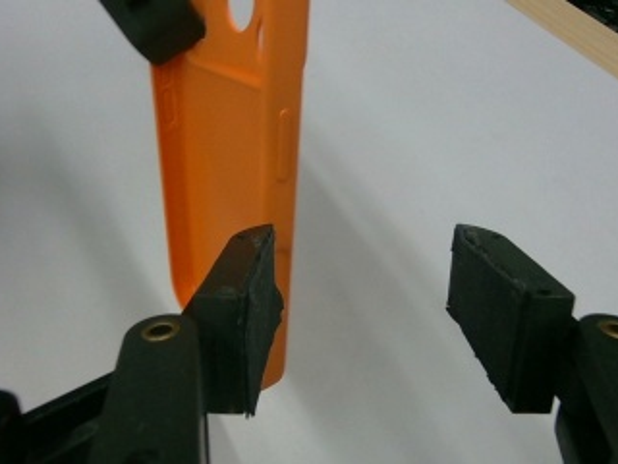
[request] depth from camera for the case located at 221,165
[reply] roughly 153 millimetres
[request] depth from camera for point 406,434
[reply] roughly 203 millimetres
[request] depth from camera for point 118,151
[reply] roughly 299 millimetres
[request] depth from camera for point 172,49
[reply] roughly 140 millimetres
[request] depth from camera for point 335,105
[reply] roughly 325 millimetres
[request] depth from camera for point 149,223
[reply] roughly 267 millimetres
